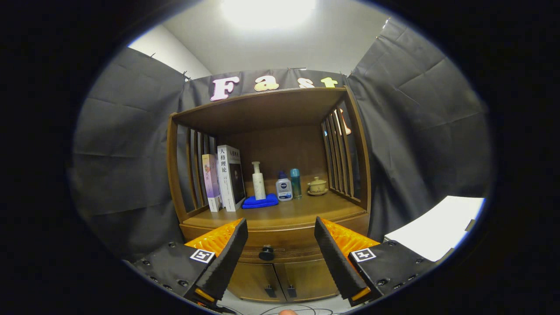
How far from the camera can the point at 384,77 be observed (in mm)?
859

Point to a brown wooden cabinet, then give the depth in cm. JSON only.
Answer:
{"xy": [275, 227], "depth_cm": 30.8}

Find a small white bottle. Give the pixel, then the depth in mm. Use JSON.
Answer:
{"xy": [284, 187], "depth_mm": 542}

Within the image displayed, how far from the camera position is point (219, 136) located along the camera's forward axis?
0.648 meters

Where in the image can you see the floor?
[288, 308]

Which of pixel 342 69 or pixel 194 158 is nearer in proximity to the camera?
pixel 194 158

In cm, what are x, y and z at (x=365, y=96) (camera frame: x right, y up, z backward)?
(90.4, 85.1, -122.4)

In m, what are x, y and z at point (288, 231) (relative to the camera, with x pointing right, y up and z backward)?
(0.012, -0.183, -0.299)

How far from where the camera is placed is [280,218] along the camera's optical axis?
1.193 feet

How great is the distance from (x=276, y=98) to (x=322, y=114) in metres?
0.238

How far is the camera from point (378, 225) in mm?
863

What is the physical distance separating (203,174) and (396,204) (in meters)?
1.179

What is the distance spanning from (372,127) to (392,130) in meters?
0.220

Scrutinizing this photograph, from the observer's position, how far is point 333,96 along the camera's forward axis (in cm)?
37.5

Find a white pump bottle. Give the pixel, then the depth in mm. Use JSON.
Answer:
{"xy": [258, 181], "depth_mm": 551}

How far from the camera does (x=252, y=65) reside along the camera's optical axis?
86.08 inches

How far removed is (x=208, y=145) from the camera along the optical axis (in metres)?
0.563

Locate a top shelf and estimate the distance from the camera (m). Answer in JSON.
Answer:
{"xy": [262, 109], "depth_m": 0.431}

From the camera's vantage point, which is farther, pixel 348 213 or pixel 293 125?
pixel 293 125

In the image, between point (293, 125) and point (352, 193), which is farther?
point (293, 125)

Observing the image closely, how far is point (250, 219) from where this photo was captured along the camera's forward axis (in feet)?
1.226

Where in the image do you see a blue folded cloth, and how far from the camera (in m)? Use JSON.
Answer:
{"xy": [255, 203], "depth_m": 0.487}

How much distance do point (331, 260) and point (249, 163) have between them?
61.9 cm
